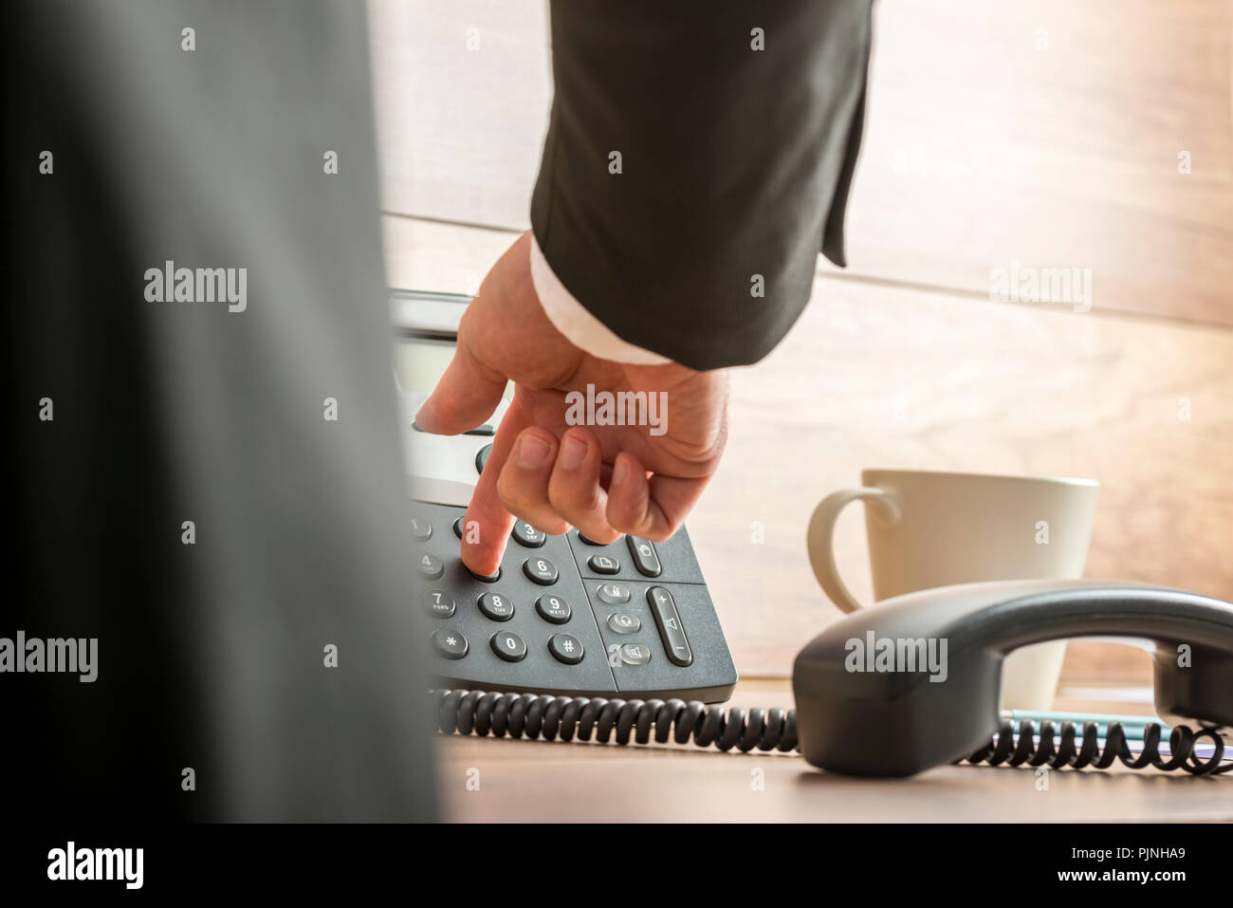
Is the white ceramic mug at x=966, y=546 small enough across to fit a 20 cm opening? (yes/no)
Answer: Yes.
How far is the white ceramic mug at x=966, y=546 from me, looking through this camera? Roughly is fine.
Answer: Estimated at 69 cm.
